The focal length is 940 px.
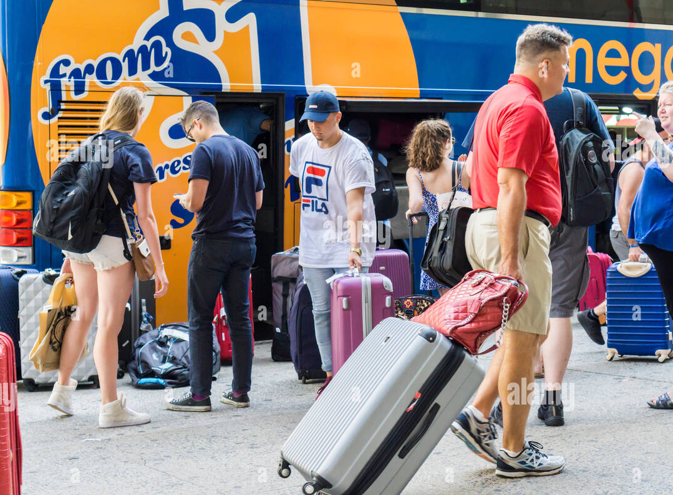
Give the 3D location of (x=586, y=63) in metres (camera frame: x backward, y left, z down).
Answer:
(-9.27, -2.48, -1.83)

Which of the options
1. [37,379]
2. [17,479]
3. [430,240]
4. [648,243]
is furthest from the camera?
[37,379]

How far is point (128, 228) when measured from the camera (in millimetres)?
5287

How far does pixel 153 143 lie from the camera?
23.2 feet

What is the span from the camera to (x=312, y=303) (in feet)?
20.3

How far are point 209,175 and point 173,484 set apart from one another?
1932 millimetres

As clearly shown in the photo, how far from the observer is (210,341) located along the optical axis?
5.58 m

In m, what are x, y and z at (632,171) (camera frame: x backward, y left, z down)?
(-6.79, -2.16, -0.56)

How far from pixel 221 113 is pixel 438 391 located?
455cm

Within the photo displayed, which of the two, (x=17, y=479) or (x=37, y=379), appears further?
(x=37, y=379)

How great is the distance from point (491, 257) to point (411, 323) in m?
0.72

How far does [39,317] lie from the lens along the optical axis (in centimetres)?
582

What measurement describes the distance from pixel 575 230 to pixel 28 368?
370cm

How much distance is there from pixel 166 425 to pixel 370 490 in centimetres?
214

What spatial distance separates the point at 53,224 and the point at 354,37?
3.53 meters

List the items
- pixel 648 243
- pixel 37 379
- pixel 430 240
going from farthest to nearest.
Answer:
pixel 37 379 → pixel 648 243 → pixel 430 240

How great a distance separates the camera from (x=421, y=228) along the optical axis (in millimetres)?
8309

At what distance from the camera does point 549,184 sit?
4188mm

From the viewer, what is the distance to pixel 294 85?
759 centimetres

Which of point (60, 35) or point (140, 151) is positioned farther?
point (60, 35)

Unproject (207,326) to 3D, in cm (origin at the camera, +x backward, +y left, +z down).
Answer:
(-554, 76, 47)

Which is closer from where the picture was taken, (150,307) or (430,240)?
(430,240)

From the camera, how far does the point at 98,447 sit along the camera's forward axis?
491 cm
